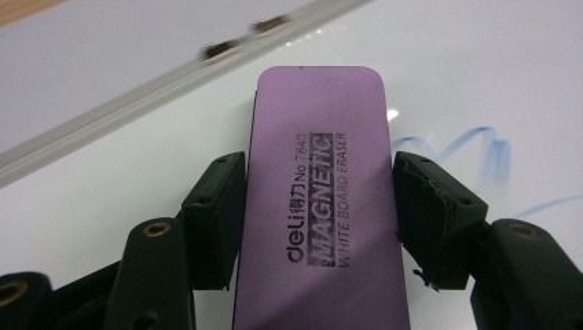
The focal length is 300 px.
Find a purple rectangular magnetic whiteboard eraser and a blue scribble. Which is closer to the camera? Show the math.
Purple rectangular magnetic whiteboard eraser: at (321, 281), depth ≈ 7.9 cm
Blue scribble: at (552, 204), depth ≈ 12.4 cm
Comparison: 7.9 < 12.4
Closer: purple rectangular magnetic whiteboard eraser
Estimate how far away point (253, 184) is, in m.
0.092
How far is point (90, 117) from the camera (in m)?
0.150
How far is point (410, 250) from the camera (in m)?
0.081
